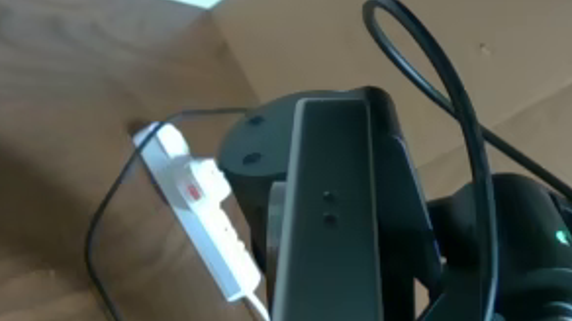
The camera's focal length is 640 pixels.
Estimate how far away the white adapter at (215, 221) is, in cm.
68.6
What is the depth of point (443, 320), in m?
0.249
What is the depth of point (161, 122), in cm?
68.2
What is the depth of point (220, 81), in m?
0.983
